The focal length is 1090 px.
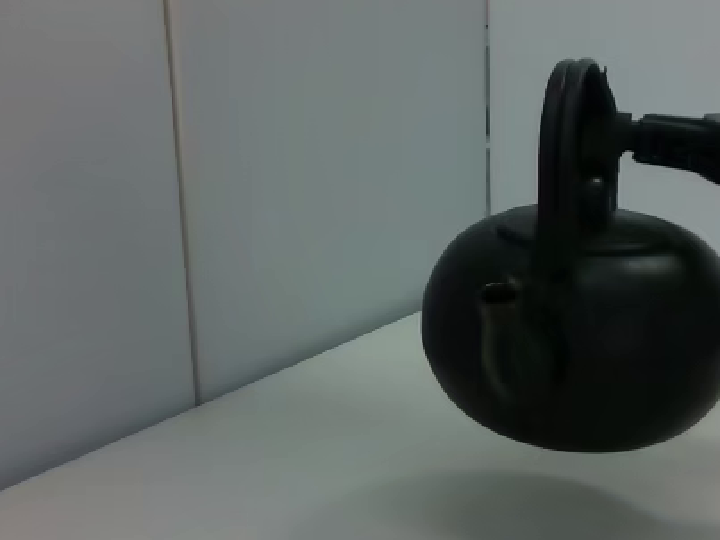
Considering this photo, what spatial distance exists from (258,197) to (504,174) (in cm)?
31.5

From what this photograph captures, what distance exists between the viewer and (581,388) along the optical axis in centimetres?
38.3

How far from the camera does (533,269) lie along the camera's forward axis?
0.389 meters

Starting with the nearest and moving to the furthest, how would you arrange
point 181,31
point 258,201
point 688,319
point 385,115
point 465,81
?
1. point 688,319
2. point 181,31
3. point 258,201
4. point 385,115
5. point 465,81

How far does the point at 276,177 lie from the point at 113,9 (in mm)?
165

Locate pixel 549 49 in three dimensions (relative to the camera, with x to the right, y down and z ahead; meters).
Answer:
(0.153, -0.179, 0.894)

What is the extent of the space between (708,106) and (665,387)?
1.674 ft

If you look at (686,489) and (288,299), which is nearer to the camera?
(686,489)

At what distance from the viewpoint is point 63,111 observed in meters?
0.554

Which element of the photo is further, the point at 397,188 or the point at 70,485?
the point at 397,188

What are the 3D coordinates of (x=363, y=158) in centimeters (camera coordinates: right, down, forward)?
(0.2, -8.0, 77.8)

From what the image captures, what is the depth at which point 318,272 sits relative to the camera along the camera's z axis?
29.45 inches

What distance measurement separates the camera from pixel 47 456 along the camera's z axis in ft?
1.859

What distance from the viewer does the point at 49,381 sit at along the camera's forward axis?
1.846 ft

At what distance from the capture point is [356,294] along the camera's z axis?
78.8 centimetres

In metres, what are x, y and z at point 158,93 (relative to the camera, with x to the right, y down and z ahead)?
(-0.112, -0.098, 0.607)

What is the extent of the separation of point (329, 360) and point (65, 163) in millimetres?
251

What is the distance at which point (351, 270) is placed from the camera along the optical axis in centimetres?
77.9

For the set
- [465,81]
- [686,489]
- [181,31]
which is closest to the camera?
[686,489]

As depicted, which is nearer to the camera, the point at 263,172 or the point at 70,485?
the point at 70,485

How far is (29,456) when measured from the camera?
55.8cm

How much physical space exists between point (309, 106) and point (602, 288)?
14.84 inches

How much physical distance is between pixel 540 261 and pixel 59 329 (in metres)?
0.285
